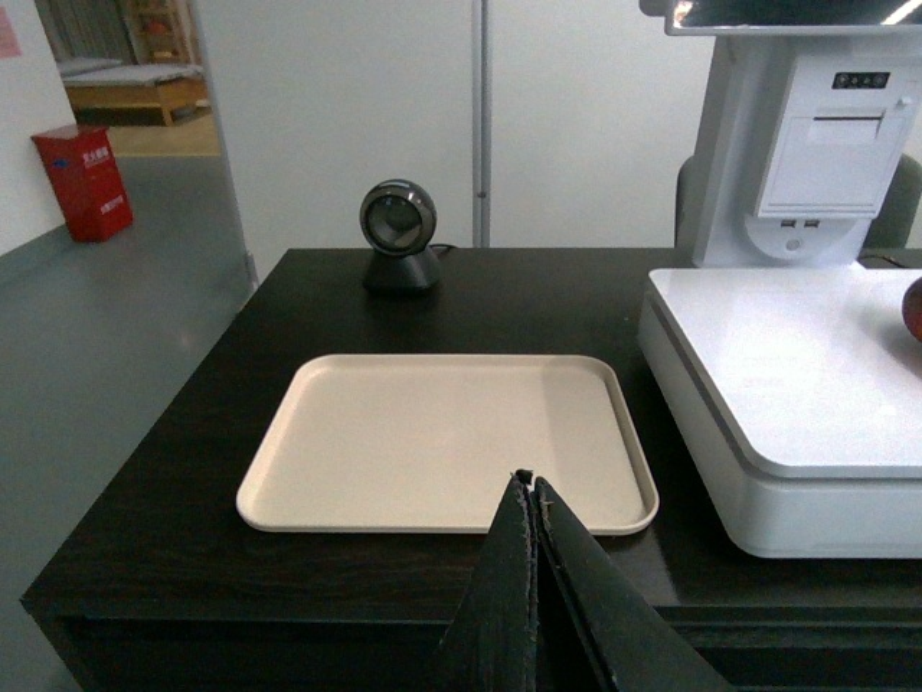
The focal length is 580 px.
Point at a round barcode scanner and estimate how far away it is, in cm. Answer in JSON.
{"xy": [398, 209], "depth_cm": 67.6}
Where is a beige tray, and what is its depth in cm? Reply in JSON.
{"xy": [382, 443], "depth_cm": 48.0}
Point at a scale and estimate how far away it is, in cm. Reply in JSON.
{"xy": [782, 152], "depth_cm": 54.1}
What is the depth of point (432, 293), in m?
0.715
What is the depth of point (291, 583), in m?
0.371
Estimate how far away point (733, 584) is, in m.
0.362
